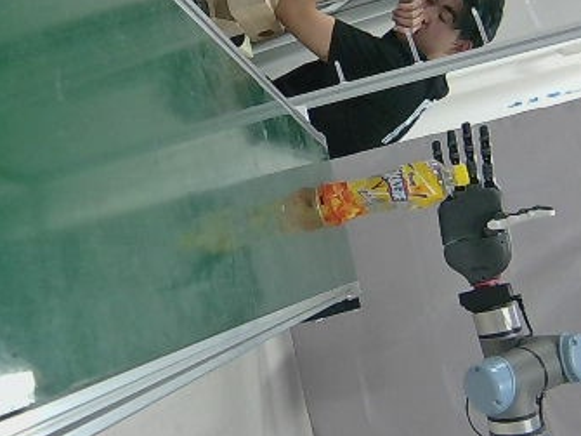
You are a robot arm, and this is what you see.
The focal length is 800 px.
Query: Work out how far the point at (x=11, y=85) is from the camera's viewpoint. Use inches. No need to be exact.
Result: Depth: 12 in.
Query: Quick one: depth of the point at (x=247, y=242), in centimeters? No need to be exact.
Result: 67 cm from the camera.
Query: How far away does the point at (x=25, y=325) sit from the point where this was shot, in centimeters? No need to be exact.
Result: 27 cm or so.
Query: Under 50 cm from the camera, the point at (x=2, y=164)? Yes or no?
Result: Yes
